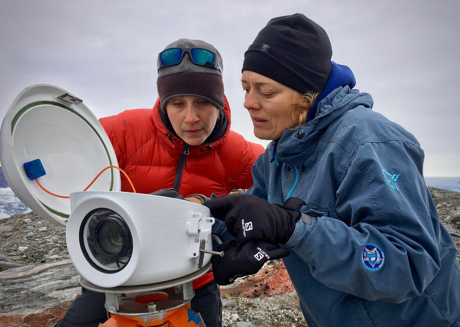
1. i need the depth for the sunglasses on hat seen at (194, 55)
about 134.6 centimetres
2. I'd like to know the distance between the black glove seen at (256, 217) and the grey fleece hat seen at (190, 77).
about 57.0 centimetres
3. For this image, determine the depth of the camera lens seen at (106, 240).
about 87.1 centimetres
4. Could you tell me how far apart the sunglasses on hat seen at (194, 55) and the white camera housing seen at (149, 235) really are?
about 68.7 centimetres
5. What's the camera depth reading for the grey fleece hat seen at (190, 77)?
about 131.7 centimetres
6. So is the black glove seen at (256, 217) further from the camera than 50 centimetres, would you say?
yep
